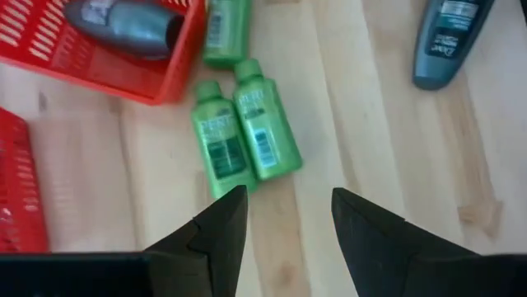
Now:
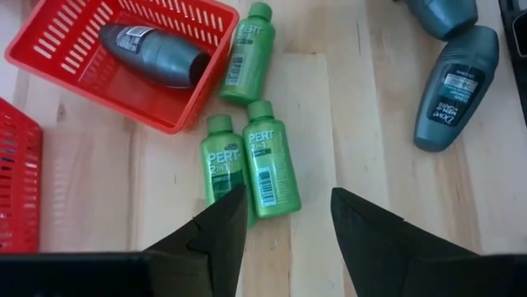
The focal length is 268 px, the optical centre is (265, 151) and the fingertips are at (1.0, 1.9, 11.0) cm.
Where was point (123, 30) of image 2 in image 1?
[86, 2]
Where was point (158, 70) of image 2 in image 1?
[132, 41]
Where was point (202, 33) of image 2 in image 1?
out of view
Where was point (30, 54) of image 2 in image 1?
out of view
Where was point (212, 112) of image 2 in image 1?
[198, 80]
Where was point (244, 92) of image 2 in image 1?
[229, 53]
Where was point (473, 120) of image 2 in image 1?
[474, 49]
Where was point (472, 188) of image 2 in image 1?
[477, 123]
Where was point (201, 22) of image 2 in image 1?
out of view
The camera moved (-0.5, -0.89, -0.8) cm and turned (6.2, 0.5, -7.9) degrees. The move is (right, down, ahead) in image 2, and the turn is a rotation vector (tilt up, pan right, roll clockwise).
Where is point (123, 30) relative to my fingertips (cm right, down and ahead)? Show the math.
Match in image 1: (86, 2)
Lens distortion: small, but there's too little parallax to triangulate reliably
Estimated depth ≈ 23.7 cm
Right of the camera ≈ -12.8 cm
Down from the camera ≈ -10.8 cm
Offset = (right, down, depth) − fingertips = (-12.8, -10.8, 23.7) − (1.0, 1.9, 11.0) = (-13.8, -12.7, 12.7) cm
Between the fingers? no
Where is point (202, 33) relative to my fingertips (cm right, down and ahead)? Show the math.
Match in image 1: out of view, so can't triangulate
Estimated depth ≈ 24.5 cm
Right of the camera = (x − centre x) × depth ÷ focal length = (202 − 265) × 24.5 ÷ 268 = -5.8 cm
Down from the camera = (y − centre y) × depth ÷ focal length = (33 − 151) × 24.5 ÷ 268 = -10.8 cm
Offset = (right, down, depth) − fingertips = (-5.8, -10.8, 24.5) − (1.0, 1.9, 11.0) = (-6.8, -12.7, 13.5) cm
Between the fingers? no
